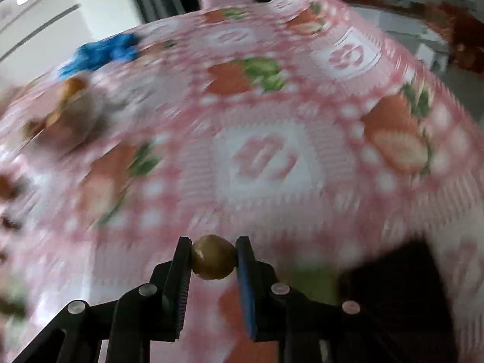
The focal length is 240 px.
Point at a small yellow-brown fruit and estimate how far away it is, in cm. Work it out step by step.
Position in the image: (214, 255)
Edges: (214, 234), (214, 279)
Apparent size = 279 - 234 = 45 px
True size ≈ 2.1 cm
Distance from the camera = focal length * true size / apparent size = 240 * 2.1 / 45 = 11.2 cm
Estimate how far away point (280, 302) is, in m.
0.066
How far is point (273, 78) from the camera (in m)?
0.232
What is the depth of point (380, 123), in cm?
16.7
